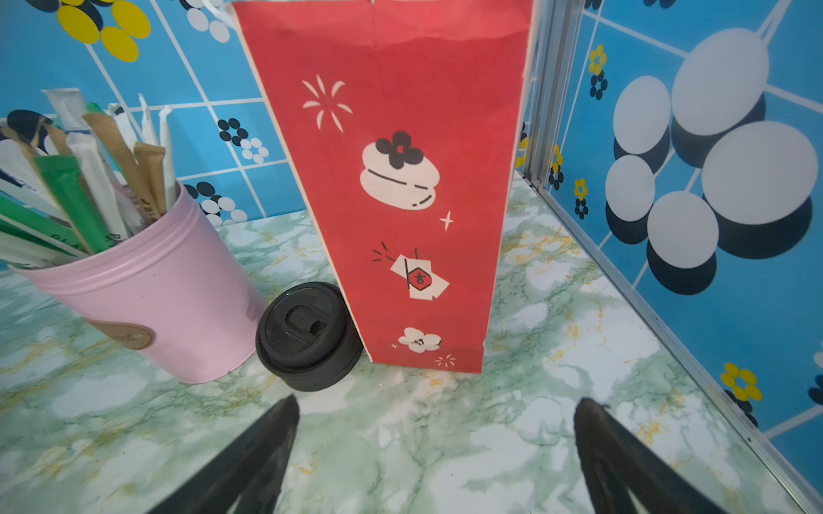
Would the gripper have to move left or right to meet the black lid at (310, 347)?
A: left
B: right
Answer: A
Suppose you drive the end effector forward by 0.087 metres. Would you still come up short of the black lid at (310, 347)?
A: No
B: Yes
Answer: B
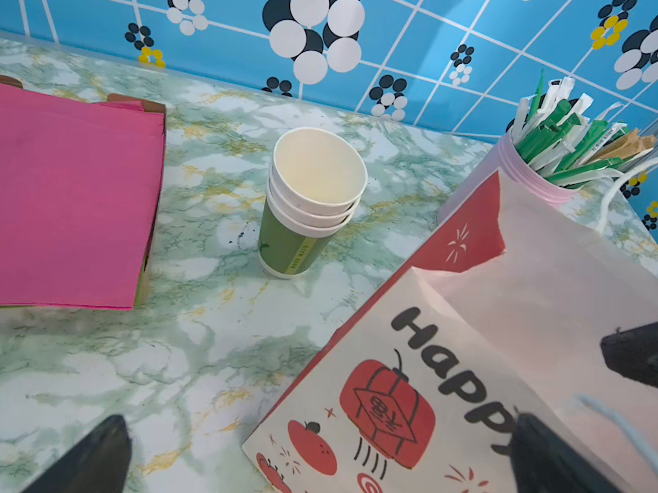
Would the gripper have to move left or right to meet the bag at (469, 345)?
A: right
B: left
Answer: A
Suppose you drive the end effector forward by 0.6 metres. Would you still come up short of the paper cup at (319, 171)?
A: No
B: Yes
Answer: A
